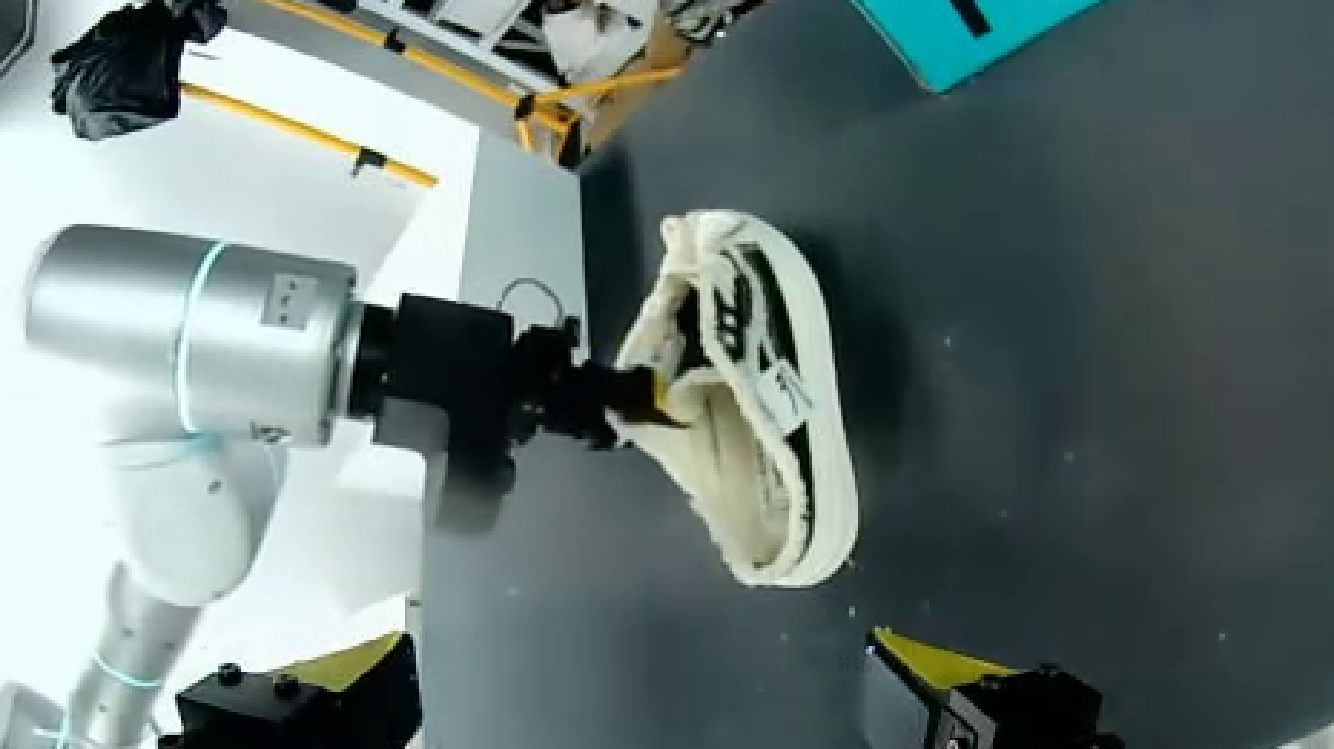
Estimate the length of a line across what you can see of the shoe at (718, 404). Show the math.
Real size: about 12.7 cm
Opposite edges: (611, 422), (835, 385)
Apparent size = sqrt((835 - 611)^2 + (422 - 385)^2) = 227 px
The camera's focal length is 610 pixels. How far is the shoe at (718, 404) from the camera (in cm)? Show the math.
Distance from the camera = focal length * real size / apparent size = 610 * 12.7 / 227 = 34.1 cm
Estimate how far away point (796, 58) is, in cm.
44.1
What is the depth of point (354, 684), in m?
0.08
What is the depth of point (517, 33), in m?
2.32
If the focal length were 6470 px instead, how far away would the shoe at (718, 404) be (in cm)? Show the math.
Distance from the camera = focal length * real size / apparent size = 6470 * 12.7 / 227 = 362.0 cm
